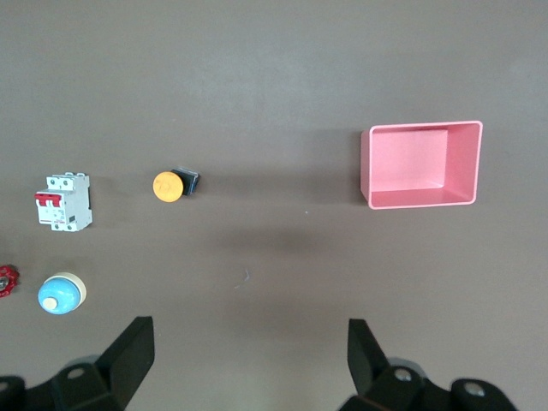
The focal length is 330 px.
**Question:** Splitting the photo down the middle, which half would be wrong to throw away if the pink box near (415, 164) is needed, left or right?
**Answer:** Right

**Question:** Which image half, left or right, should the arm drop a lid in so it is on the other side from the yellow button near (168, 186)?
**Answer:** Right

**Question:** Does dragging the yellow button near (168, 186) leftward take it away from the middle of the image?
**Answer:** Yes

